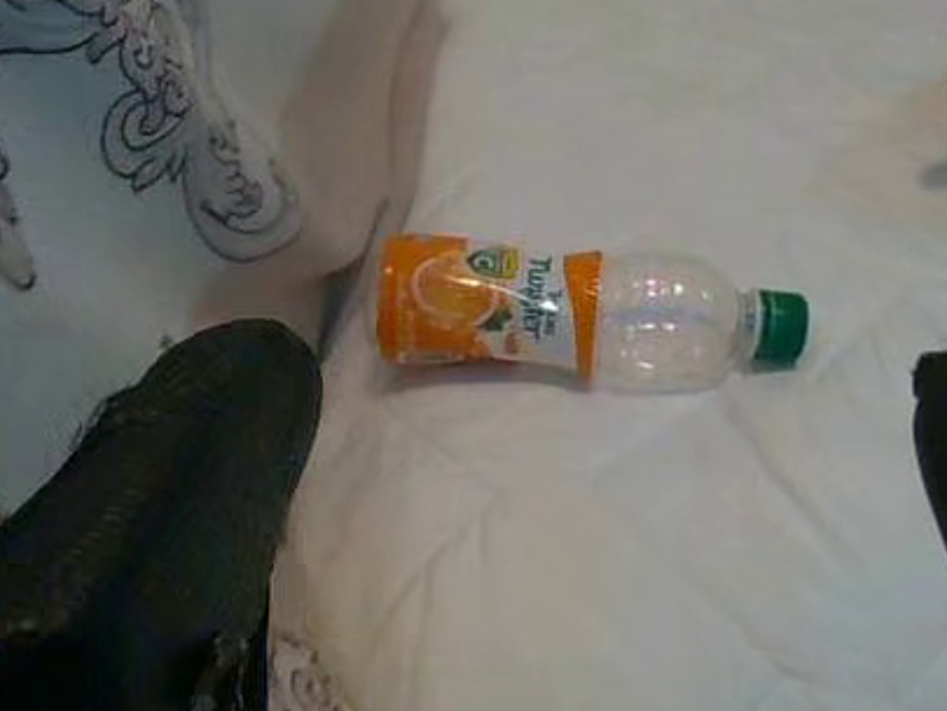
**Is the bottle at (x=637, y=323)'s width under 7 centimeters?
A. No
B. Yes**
B.

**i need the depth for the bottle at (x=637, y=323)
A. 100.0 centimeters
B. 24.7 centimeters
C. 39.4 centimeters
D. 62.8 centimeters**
C.

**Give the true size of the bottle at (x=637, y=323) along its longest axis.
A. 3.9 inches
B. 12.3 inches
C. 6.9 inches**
C.

